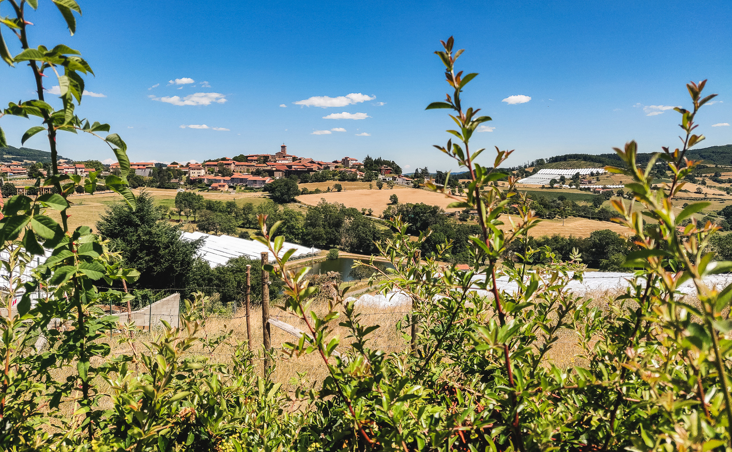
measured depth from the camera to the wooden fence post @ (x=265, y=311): 490.8cm
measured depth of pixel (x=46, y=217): 370.3cm
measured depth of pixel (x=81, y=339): 377.8cm
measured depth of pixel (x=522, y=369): 372.5cm
